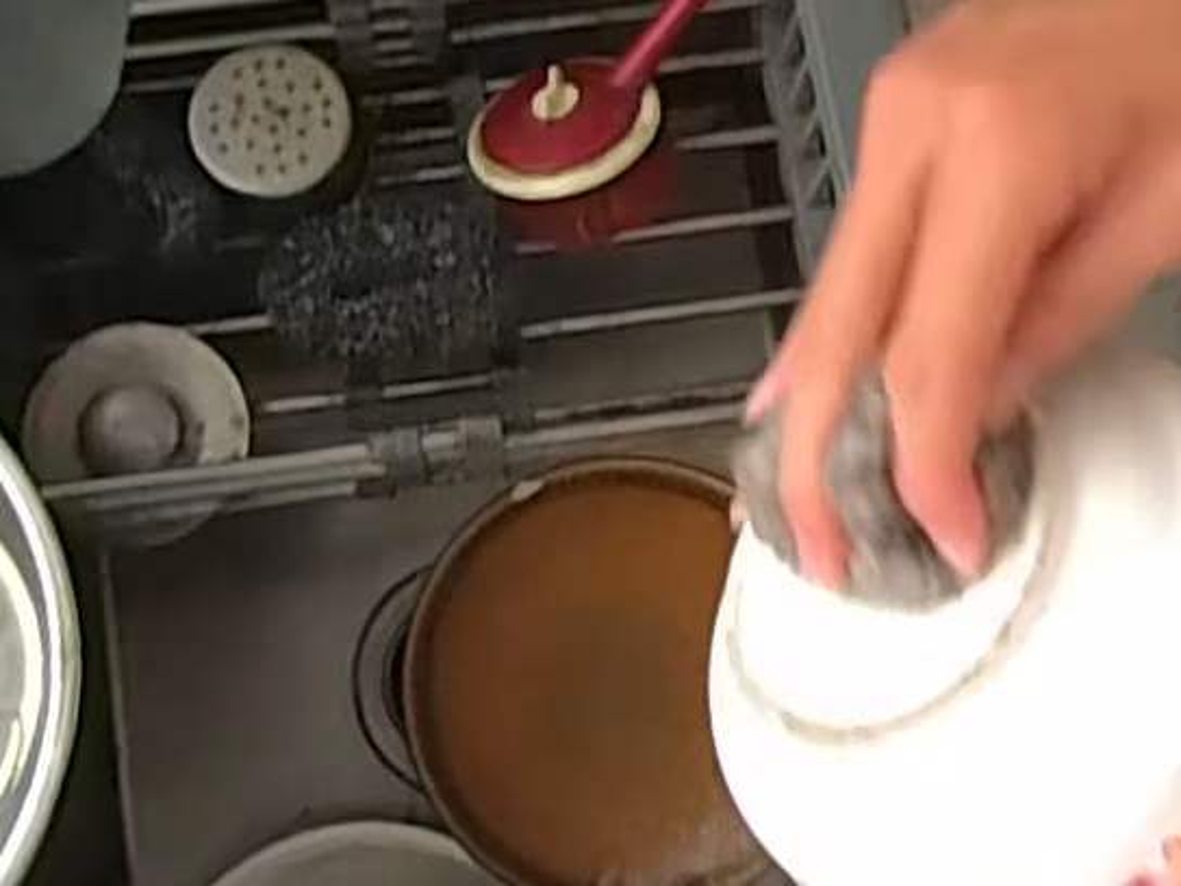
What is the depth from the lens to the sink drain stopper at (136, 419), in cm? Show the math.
Opposite edges: (21, 433), (252, 433)
True span parallel to the image plane: about 8.8 cm
Span in the image = 252 - 21 = 231 px
Focal length: about 1390 px
Depth = focal length * true span / span in the image = 1390 * 8.8 / 231 = 53.0 cm
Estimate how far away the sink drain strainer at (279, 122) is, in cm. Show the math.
Opposite edges: (186, 122), (353, 122)
True span parallel to the image plane: about 6.4 cm
Span in the image = 353 - 186 = 167 px
Depth = focal length * true span / span in the image = 1390 * 6.4 / 167 = 53.3 cm
